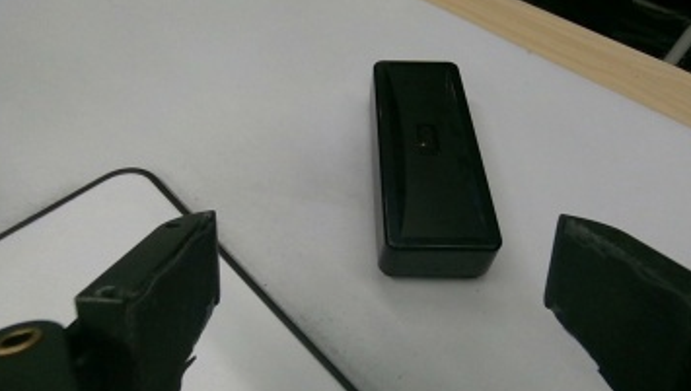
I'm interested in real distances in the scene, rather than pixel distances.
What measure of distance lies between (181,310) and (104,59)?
0.903 feet

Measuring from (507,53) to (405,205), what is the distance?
177mm

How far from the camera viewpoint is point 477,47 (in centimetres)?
30.1

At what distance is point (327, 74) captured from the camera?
0.914 feet

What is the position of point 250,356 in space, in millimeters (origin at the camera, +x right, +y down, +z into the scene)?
(-38, 64, 166)

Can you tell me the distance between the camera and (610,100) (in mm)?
270

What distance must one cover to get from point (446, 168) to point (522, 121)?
0.092 meters

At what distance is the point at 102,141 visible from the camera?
0.240m

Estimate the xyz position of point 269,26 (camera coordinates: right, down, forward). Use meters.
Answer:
(-0.056, -0.125, 0.313)

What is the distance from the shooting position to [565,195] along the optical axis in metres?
0.223

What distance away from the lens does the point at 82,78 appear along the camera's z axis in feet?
0.896

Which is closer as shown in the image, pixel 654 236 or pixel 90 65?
pixel 654 236

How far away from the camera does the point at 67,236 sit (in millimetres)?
197

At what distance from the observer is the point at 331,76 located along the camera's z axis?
278 mm

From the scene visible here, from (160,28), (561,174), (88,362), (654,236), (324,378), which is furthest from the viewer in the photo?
(160,28)

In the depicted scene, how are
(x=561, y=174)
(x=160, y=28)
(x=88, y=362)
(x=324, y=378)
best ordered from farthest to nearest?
(x=160, y=28)
(x=561, y=174)
(x=324, y=378)
(x=88, y=362)

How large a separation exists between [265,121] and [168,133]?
0.185ft

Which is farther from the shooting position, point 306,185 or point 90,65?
point 90,65

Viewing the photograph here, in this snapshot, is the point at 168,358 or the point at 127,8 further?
the point at 127,8

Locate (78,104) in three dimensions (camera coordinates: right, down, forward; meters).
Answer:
(-0.165, -0.057, 0.258)

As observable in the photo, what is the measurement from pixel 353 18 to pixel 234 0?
0.096 meters

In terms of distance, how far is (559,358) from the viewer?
0.172 metres

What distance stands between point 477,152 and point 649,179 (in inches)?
4.26
